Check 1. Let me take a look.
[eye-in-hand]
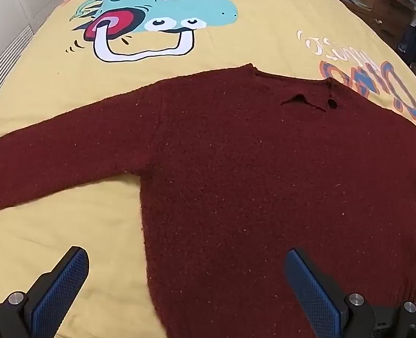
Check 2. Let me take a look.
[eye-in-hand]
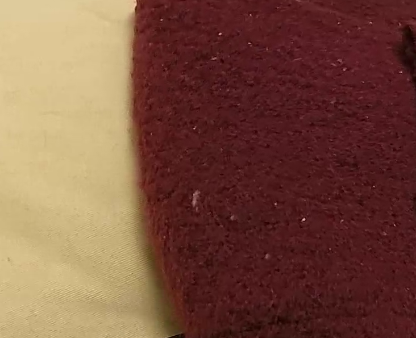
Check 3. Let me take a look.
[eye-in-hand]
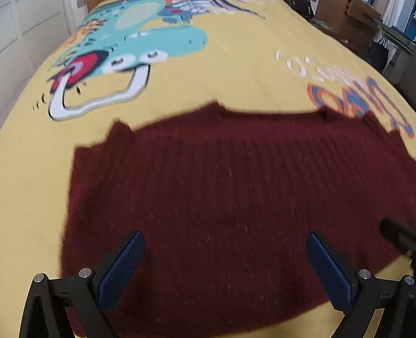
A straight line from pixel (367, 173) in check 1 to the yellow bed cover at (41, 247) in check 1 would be 21.0 in long.
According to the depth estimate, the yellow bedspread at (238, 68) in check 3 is 13.2 in from the camera.
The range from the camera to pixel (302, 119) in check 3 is 9.7 in.
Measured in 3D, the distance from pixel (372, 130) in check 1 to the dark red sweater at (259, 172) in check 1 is 10.6 in.
